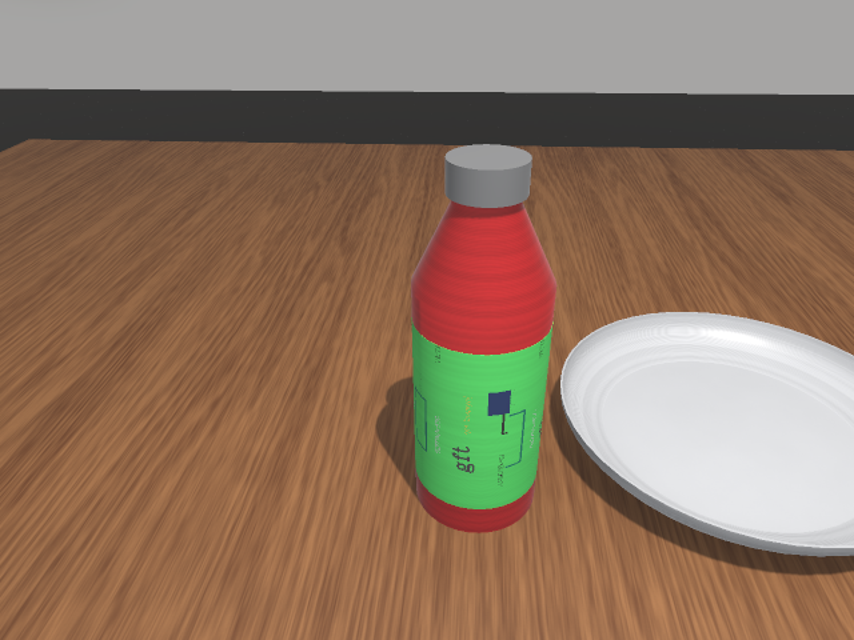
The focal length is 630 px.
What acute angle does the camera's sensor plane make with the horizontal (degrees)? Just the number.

59

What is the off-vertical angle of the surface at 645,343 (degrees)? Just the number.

58

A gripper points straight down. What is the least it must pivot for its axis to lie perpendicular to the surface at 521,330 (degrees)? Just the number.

90

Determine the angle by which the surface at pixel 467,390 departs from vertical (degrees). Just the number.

0

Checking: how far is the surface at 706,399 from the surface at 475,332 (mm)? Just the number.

190

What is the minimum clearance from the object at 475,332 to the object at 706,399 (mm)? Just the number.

21

